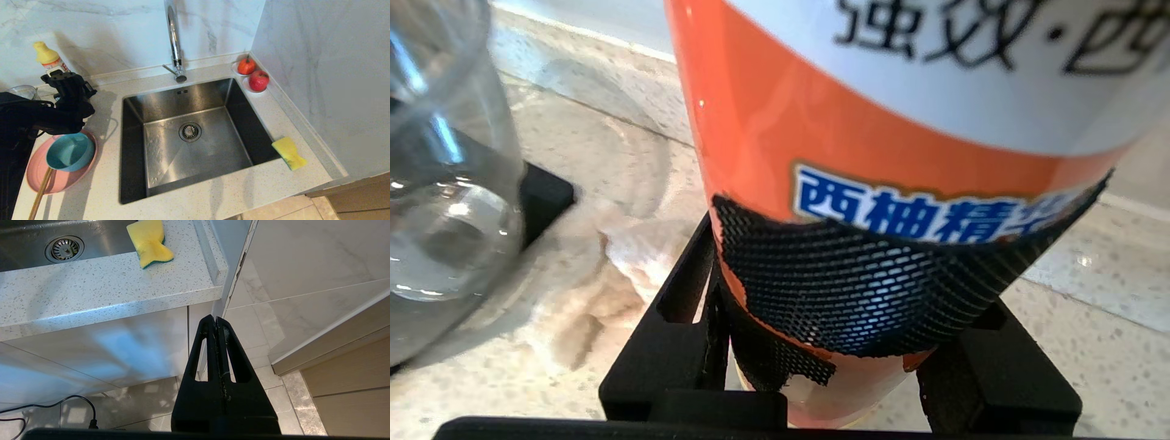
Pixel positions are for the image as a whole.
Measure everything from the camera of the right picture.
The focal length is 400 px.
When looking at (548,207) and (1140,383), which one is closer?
(1140,383)

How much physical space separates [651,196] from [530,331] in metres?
0.08

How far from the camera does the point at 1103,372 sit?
5.97 inches

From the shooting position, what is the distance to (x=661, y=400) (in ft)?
0.22

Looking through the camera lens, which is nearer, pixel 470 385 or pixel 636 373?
pixel 636 373

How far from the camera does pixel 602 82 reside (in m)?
0.23

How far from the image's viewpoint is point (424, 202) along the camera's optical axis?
14.2 cm

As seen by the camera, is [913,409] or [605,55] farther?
[605,55]

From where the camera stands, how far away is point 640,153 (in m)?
0.23

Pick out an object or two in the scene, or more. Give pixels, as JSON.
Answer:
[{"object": "clear glass bowl", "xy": [445, 202]}, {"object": "orange-and-white detergent bottle", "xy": [878, 152]}]

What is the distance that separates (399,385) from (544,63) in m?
0.19

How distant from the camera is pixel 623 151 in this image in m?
0.23

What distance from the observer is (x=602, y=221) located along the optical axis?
19.1 cm

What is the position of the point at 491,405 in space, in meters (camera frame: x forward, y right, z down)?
(0.146, -0.109, 0.068)

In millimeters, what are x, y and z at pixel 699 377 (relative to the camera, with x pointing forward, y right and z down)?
(77, -16, 30)

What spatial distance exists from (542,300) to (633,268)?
0.04m

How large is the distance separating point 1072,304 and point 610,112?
27.1 centimetres

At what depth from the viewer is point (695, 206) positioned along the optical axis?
0.20 metres
